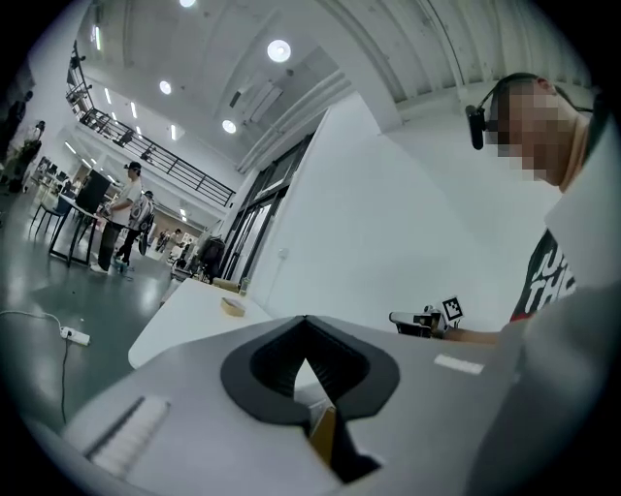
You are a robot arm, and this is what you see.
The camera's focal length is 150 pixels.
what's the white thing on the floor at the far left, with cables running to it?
a power strip
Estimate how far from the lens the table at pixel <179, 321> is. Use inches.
14.6
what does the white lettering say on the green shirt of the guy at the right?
the shirt is black, not green; text only partly visible
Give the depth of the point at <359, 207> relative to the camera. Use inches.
35.9
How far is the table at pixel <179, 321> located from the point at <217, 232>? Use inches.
195.1
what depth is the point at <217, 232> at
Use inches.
177.2
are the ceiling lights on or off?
The ceiling lights are on.
